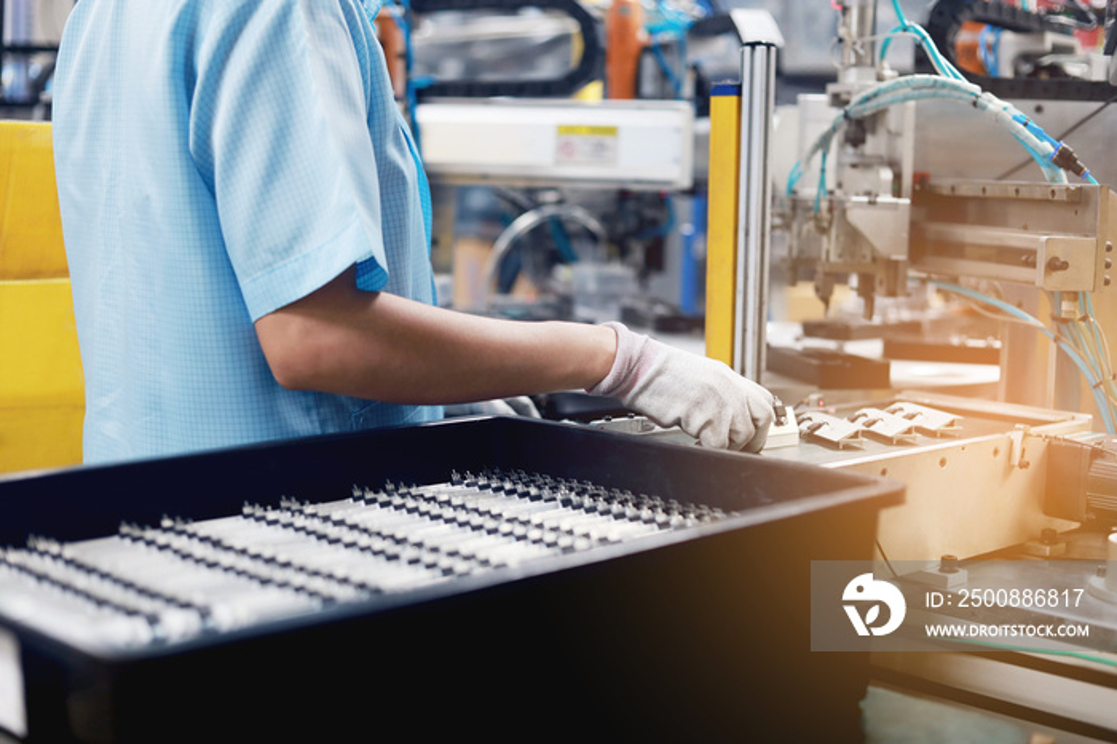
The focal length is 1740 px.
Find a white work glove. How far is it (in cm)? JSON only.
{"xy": [688, 393], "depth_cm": 134.3}
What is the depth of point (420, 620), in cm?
91.4
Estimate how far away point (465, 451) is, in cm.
126.0
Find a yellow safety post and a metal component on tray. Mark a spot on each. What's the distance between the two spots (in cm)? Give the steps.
Yellow safety post: at (722, 224), depth ≈ 162.9 cm
Metal component on tray: at (926, 417), depth ≈ 151.4 cm
Gap in the image plane ≈ 24.3 cm
Depth gap = 162.9 - 151.4 = 11.5 cm
Straight-line distance = √(gap in the image plane² + depth gap²) = √(24.3² + 11.5²) = 26.9 cm
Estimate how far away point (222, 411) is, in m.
1.278
